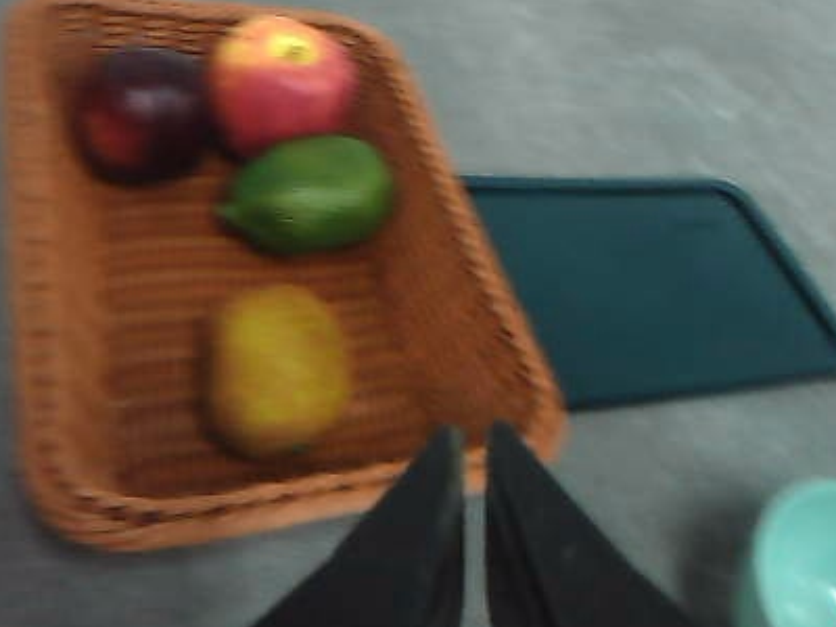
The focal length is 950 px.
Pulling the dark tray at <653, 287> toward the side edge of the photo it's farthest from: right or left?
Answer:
left
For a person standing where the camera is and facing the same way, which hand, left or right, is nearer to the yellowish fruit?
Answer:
left
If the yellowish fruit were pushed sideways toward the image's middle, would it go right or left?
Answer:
right
